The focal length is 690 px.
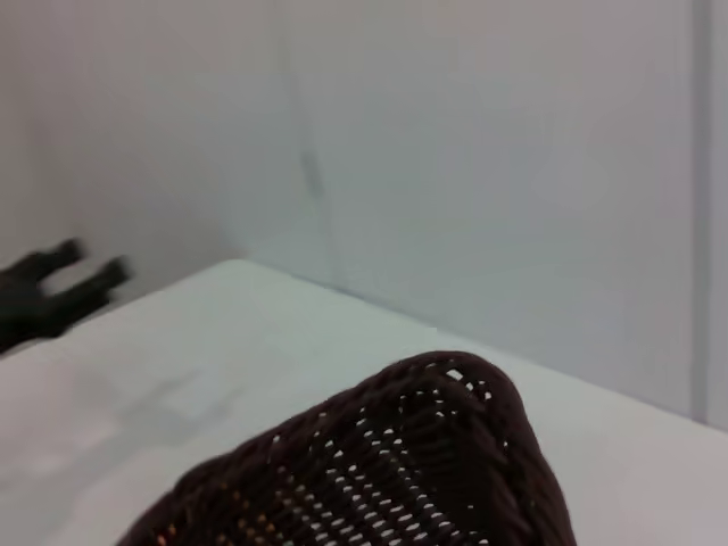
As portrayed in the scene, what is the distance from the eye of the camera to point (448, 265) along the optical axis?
2.037 ft

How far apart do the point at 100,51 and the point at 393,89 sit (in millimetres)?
492

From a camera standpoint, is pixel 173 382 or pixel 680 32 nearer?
pixel 680 32

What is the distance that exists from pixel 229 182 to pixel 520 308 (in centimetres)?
39.6

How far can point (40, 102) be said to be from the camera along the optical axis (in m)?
1.080

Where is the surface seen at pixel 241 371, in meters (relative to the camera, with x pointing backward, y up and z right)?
(-0.663, -0.093, -0.125)

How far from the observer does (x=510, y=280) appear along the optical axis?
0.575 meters

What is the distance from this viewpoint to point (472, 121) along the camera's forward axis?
0.519 meters

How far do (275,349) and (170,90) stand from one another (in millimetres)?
341

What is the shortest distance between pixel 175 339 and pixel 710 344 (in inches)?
20.31

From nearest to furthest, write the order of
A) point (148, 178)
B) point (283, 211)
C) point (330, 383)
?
point (330, 383) < point (283, 211) < point (148, 178)

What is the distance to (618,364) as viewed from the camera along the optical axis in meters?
0.542

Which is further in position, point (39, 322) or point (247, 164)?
point (247, 164)

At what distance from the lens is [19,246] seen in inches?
42.83

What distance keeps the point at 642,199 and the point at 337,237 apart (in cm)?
33.5

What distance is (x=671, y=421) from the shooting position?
515 mm

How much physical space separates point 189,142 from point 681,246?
58.2cm

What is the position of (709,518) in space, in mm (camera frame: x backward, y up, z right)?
(-419, -147, 204)

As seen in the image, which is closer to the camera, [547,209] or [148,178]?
[547,209]

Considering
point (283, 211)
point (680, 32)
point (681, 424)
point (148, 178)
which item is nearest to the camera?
point (680, 32)

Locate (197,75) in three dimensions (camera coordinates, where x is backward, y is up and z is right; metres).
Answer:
(-0.753, 0.216, -0.189)

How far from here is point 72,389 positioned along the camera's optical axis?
686 millimetres

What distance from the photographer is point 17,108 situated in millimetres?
1045
